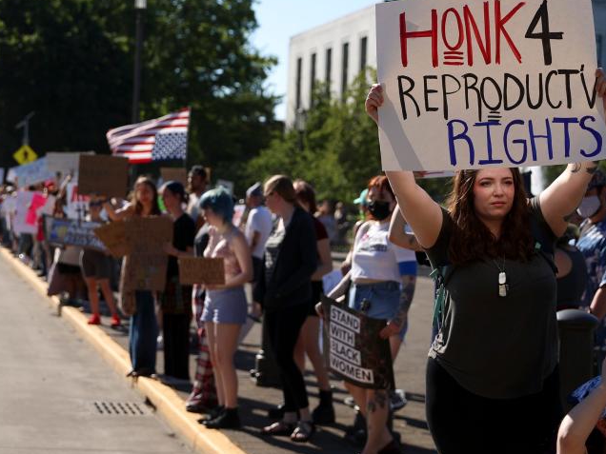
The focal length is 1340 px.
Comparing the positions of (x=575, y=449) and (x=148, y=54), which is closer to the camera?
(x=575, y=449)

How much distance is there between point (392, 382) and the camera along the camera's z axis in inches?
313

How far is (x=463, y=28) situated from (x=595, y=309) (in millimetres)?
3886

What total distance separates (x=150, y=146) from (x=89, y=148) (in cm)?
3771

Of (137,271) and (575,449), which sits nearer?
(575,449)

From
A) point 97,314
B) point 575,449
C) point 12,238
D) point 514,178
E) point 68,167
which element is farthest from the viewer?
point 12,238

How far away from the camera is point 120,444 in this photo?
31.5 feet

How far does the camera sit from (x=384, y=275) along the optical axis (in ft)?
28.3

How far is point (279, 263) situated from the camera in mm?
9164

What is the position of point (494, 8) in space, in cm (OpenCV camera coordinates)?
(69, -79, 484)

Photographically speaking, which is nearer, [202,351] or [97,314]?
[202,351]

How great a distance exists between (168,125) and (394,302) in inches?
469

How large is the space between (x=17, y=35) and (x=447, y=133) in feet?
174

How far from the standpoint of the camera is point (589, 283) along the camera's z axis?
337 inches

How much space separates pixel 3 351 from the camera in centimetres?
1501

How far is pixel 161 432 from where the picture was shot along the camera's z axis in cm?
1028

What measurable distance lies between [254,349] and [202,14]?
5410cm

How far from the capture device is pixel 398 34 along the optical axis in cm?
482

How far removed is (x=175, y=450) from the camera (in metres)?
9.53

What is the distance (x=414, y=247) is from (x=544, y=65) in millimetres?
2138

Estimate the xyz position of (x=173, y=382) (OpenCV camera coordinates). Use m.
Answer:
(-1.16, 1.40, 12.02)

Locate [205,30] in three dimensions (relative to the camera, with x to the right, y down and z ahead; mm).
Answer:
(-4850, -9750, 66667)

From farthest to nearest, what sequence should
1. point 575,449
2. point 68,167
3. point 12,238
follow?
point 12,238
point 68,167
point 575,449
